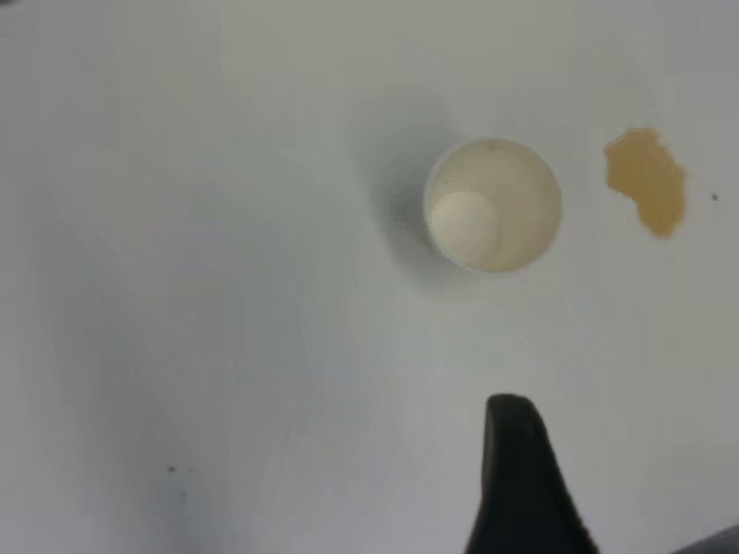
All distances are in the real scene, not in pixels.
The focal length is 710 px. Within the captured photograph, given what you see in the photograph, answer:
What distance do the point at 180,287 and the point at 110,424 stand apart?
0.382 feet

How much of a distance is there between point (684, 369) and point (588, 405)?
0.273ft

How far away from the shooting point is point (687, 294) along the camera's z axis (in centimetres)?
57.7

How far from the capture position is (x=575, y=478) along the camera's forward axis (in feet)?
1.846

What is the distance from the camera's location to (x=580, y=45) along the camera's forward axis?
0.585 metres

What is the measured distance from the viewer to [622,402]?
0.569 metres

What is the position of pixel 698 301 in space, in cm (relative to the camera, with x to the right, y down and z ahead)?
(25.9, 1.3, 57.8)

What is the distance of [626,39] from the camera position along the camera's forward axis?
0.588 meters

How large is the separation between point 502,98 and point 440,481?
313mm

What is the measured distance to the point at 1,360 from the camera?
0.544 meters

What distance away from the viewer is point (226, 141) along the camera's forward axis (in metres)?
0.564

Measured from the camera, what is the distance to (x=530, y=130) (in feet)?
1.899

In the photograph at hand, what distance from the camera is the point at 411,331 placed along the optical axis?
563 millimetres

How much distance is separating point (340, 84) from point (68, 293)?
10.56 inches

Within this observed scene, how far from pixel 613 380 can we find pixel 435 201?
7.99 inches

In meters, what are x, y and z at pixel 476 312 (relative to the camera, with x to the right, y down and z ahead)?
(0.079, 0.022, 0.567)

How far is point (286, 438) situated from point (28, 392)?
0.199 meters

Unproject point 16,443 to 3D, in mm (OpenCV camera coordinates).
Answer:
(-273, 120, 541)
